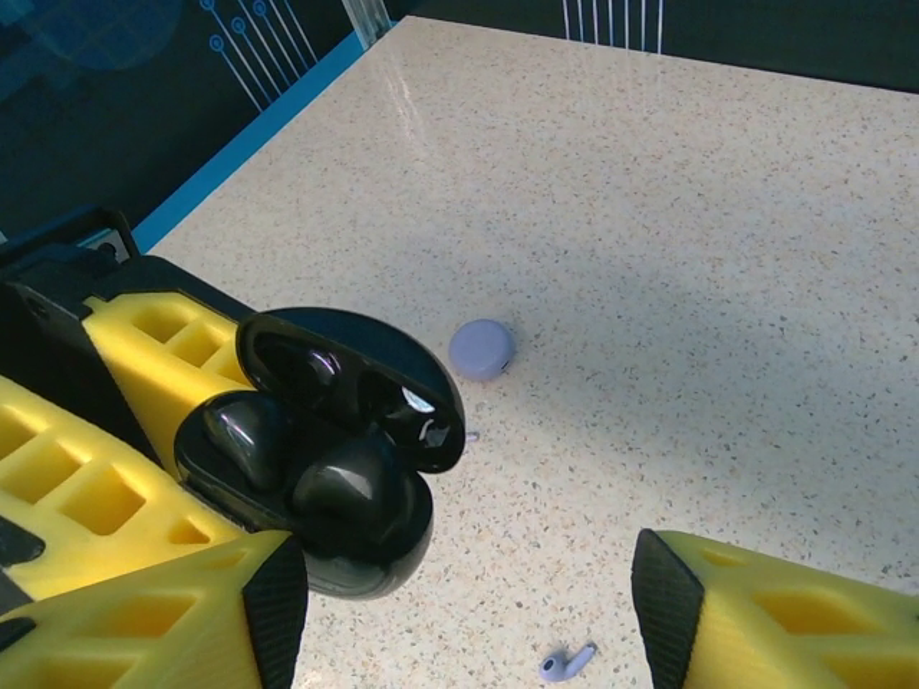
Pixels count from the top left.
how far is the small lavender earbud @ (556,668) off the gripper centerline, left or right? Right: 5.0 cm
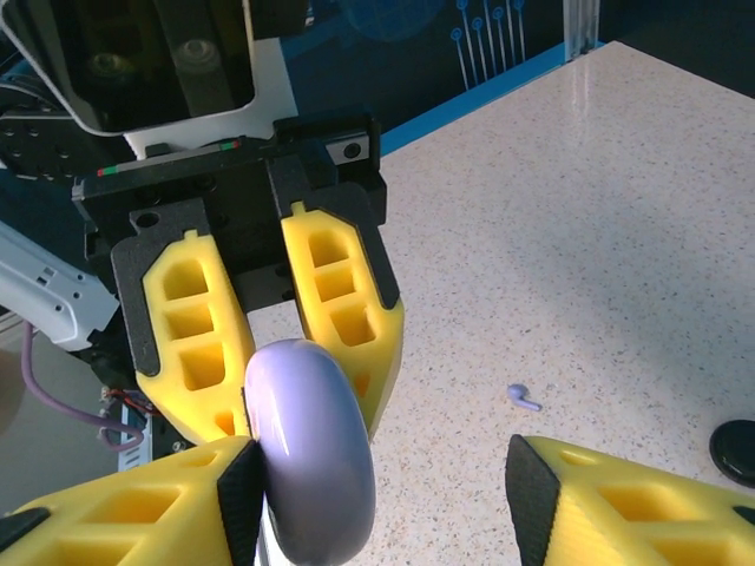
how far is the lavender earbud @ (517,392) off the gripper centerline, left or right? Right: 12.3 cm
